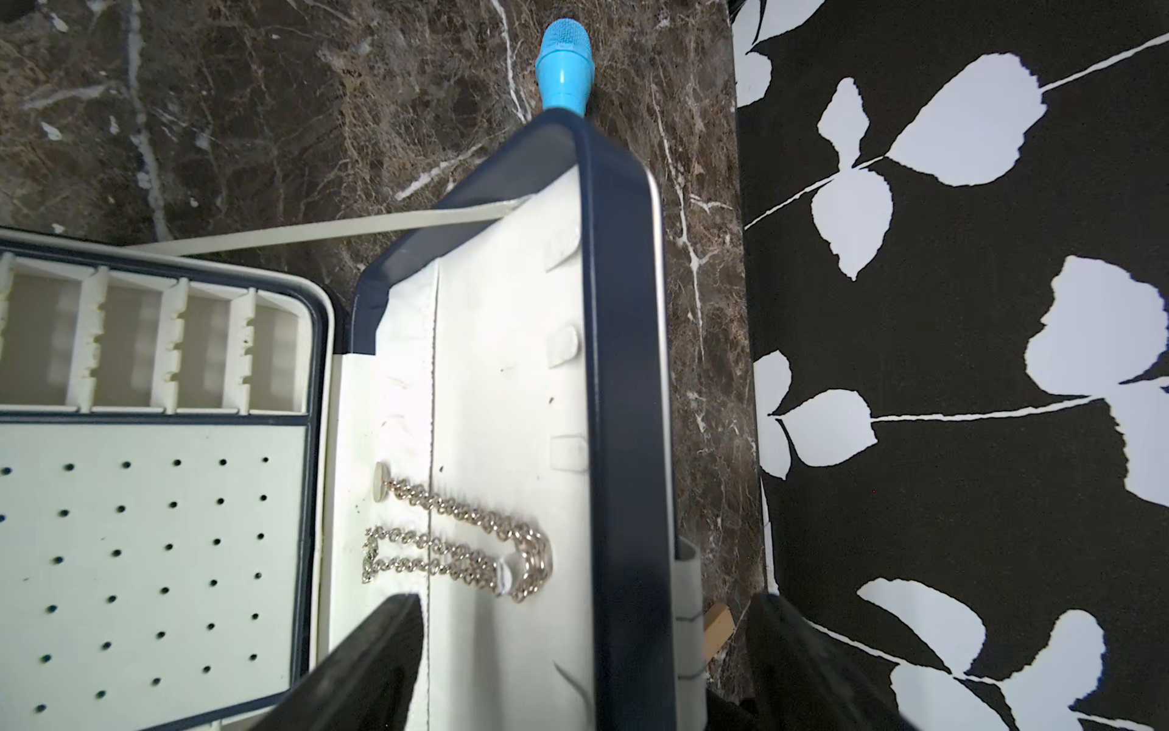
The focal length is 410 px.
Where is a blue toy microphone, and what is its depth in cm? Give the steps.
Pixel: (566, 67)
Opposite edges: (537, 59), (594, 71)
Span in the image = √((594 - 537)² + (71 - 59)²) = 58 px
True span ≈ 4.6 cm
Distance from the camera = focal length · true span / span in the image = 410 · 4.6 / 58 = 32.5 cm
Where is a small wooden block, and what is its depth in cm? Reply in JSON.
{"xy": [720, 622], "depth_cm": 38.5}
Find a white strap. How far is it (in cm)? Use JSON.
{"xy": [440, 217], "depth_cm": 14.1}
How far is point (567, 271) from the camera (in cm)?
10.6
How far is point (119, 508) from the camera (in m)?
0.155
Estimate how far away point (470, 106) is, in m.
0.328
